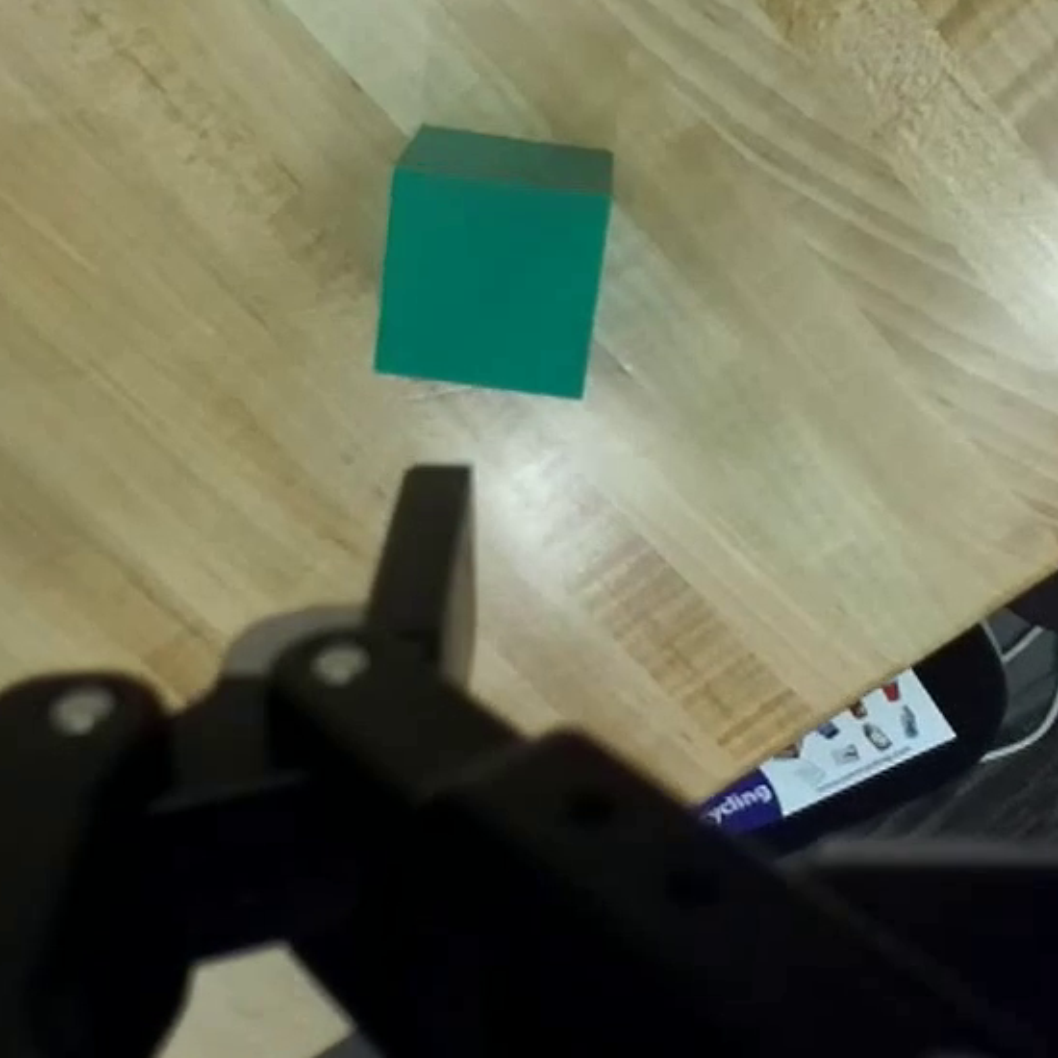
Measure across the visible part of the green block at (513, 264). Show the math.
Physical size: about 4.3 cm
Edges: (386, 247), (601, 277)
Size in pixels = sqrt((601 - 386)^2 + (277 - 247)^2) = 217 px
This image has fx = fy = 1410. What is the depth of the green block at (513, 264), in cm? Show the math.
Distance = focal length * physical size / size in pixels = 1410 * 4.3 / 217 = 27.9 cm
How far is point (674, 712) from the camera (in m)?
0.38
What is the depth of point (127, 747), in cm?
10.1
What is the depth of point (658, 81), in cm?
31.2
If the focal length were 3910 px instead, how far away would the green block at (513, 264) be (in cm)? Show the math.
Distance = focal length * physical size / size in pixels = 3910 * 4.3 / 217 = 77.5 cm
